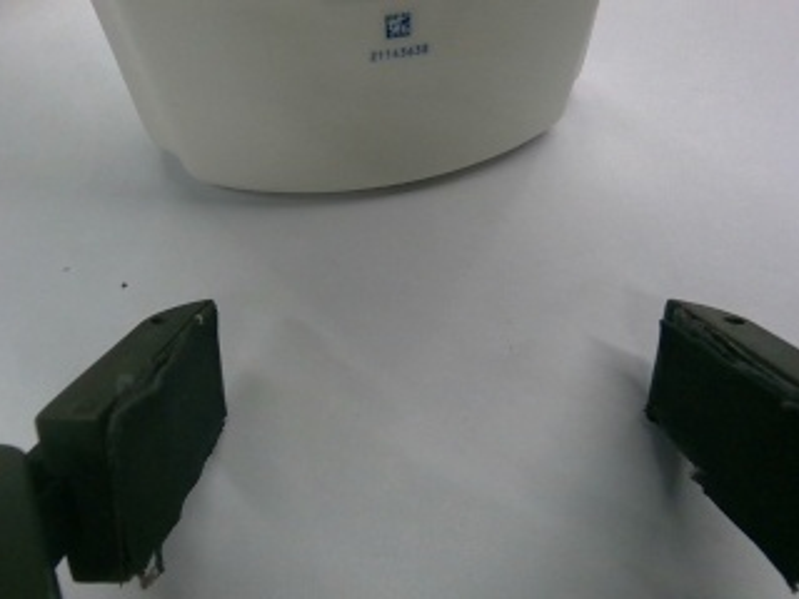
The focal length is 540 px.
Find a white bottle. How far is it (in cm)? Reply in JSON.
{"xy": [303, 93], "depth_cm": 9.8}
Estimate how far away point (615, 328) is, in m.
0.109
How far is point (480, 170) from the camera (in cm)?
12.8
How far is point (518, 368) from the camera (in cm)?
10.5
